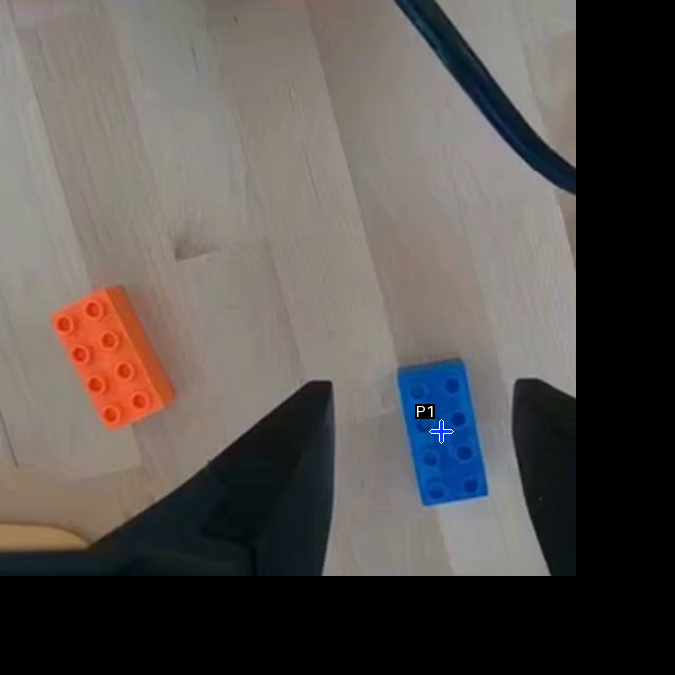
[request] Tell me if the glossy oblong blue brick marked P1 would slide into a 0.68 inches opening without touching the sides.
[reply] No.
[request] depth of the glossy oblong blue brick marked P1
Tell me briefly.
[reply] Estimated at 11.8 inches.
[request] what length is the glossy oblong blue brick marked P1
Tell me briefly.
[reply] Looks like 2.6 inches.
